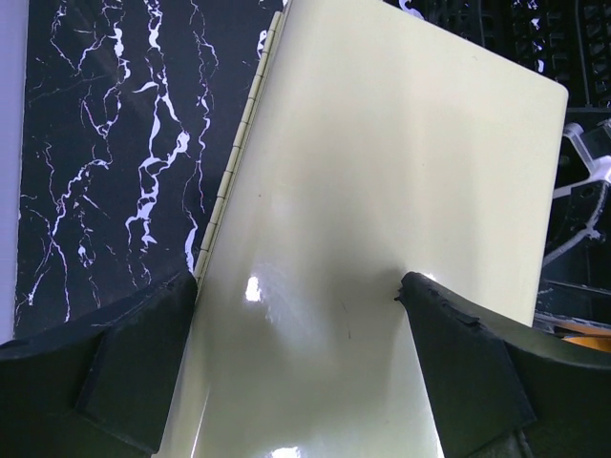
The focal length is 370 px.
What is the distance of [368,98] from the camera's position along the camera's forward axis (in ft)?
0.506

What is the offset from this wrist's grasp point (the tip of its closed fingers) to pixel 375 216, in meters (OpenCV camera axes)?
(0.030, -0.026, 0.001)

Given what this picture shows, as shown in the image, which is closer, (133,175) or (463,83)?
(463,83)

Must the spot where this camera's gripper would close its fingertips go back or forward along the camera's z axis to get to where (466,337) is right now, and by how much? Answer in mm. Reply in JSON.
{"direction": "back", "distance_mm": 53}

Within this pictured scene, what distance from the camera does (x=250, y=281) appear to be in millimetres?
138

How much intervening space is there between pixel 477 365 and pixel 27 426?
9.2 cm

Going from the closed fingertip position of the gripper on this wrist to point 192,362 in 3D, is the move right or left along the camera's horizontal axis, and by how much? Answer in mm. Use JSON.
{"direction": "left", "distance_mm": 39}

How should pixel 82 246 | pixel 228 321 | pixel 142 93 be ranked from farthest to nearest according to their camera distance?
pixel 142 93 > pixel 82 246 > pixel 228 321

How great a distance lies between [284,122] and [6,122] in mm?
328

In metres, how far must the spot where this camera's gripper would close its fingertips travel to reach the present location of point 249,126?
0.068

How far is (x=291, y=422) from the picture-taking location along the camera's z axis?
0.454 feet

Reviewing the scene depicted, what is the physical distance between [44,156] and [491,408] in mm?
390

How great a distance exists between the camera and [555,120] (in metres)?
0.177

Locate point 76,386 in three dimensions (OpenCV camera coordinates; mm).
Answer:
(-44, 30, 71)

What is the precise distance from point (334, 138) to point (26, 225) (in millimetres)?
312

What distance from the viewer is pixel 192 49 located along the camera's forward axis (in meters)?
0.360

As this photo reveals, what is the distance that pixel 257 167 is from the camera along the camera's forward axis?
143 mm

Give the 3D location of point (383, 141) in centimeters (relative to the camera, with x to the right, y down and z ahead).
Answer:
(3.2, -3.8, 15.4)

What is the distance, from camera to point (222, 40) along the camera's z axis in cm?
36.4

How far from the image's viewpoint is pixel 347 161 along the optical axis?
14.9 cm

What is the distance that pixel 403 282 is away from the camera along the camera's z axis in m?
0.151

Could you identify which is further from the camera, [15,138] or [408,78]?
[15,138]

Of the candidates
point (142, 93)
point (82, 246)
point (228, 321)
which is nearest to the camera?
point (228, 321)

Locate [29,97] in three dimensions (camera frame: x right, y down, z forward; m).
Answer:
(-0.255, -0.124, 0.338)

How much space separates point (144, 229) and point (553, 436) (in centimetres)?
33.0

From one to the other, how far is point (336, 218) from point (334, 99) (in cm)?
4.9

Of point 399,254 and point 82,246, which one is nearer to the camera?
point 399,254
